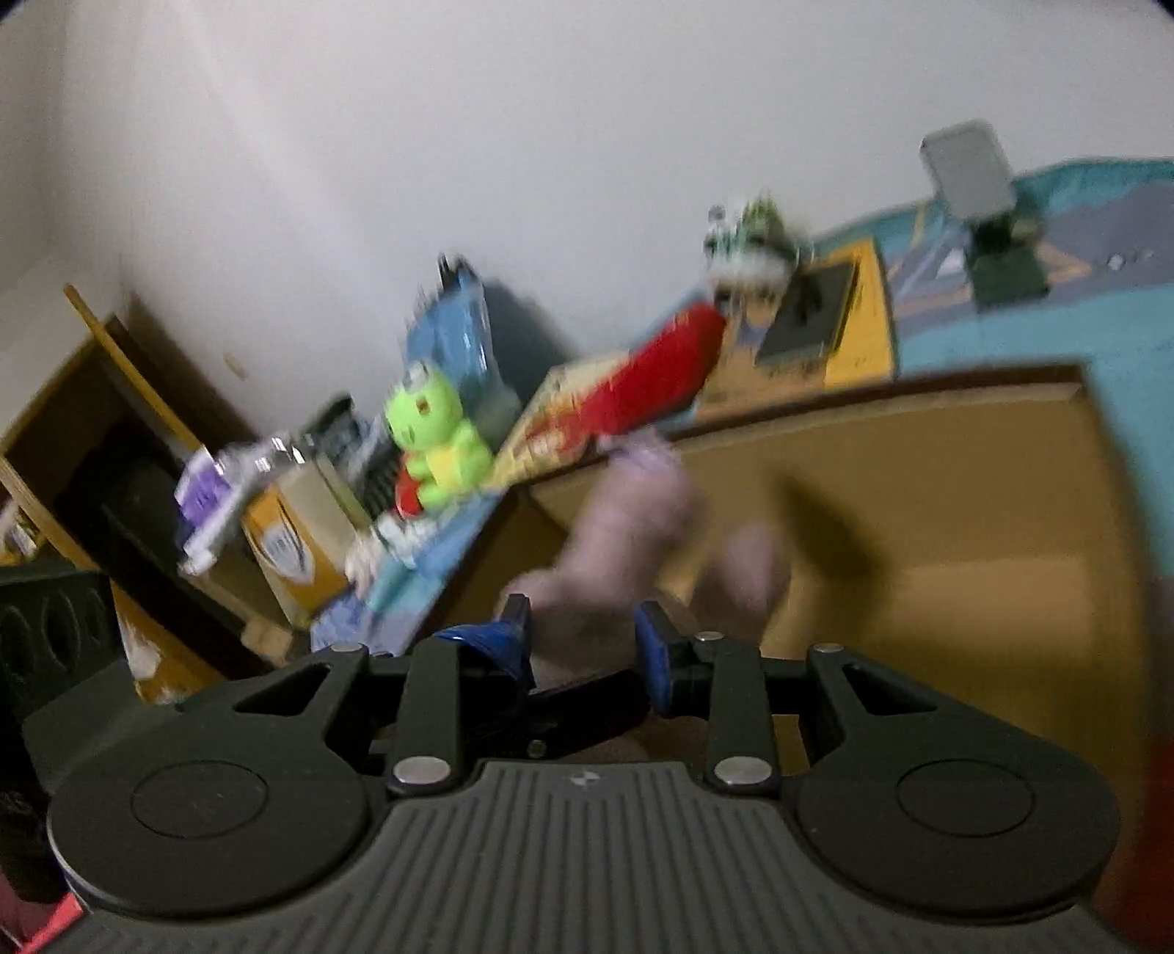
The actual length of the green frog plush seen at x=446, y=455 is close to 15.6 cm.
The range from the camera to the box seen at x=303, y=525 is 69.3 cm.
